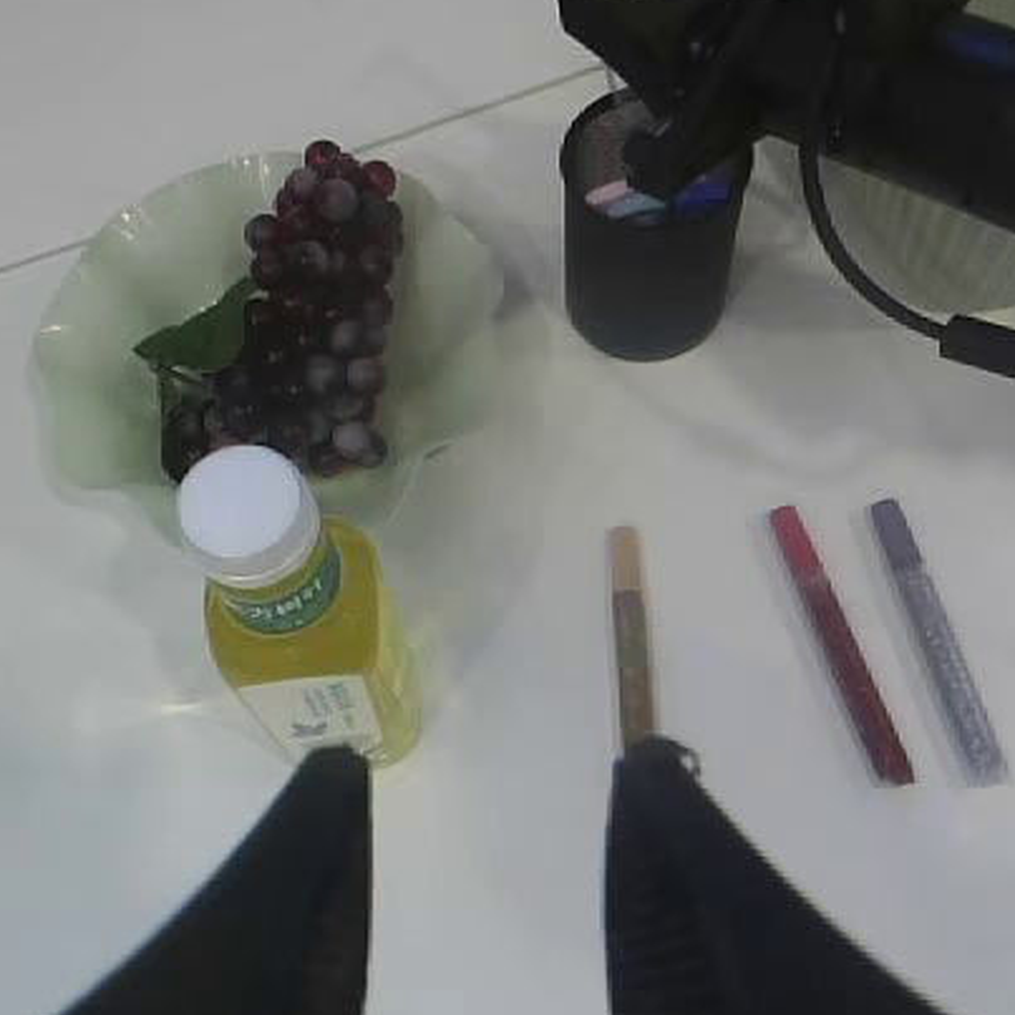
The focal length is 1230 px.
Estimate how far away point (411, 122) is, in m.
0.697
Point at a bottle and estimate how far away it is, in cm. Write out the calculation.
Pixel: (303, 633)
Opposite edges: (209, 638), (381, 580)
Size in pixels = sqrt((381 - 209)^2 + (638 - 580)^2) = 182 px
Actual size: about 6.1 cm
Depth = focal length * actual size / size in pixels = 1230 * 6.1 / 182 = 41.2 cm
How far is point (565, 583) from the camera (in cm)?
56.3
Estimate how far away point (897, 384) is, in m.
0.595
